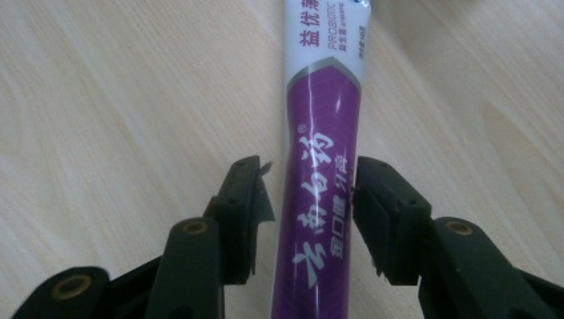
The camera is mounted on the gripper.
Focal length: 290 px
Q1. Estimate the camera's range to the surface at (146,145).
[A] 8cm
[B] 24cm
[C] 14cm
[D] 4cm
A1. [C]

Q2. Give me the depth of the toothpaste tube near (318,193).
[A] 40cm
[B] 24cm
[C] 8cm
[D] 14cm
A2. [C]

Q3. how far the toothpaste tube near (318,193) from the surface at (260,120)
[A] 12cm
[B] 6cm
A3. [B]

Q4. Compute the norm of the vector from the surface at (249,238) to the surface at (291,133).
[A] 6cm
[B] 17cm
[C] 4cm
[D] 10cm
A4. [C]

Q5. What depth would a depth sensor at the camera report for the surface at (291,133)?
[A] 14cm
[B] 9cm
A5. [B]

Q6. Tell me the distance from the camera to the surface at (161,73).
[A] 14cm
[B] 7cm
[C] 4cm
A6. [A]

